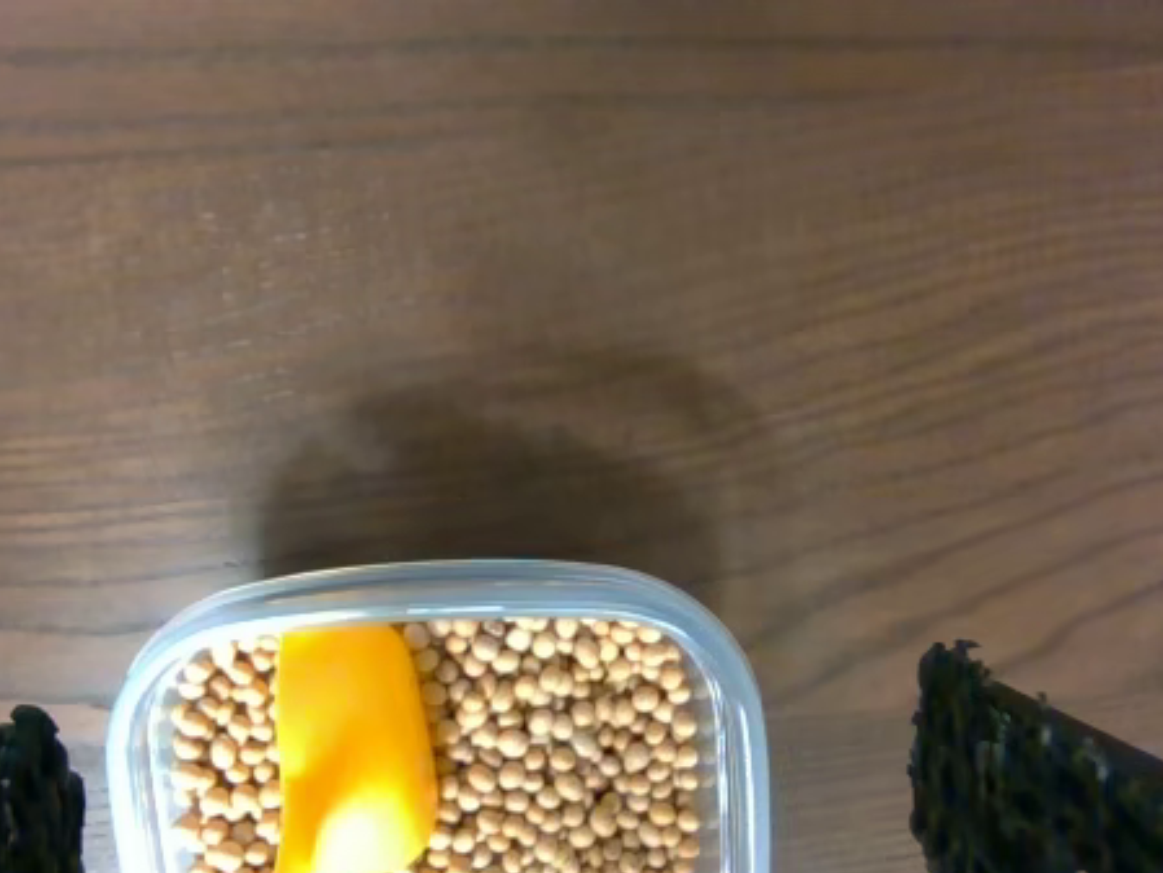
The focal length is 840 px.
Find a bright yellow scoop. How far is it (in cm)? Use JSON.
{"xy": [353, 739], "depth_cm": 19.5}
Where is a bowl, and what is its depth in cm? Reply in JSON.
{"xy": [387, 594], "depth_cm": 20.1}
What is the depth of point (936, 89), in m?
0.246
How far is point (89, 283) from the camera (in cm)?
26.2
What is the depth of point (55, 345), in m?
0.265
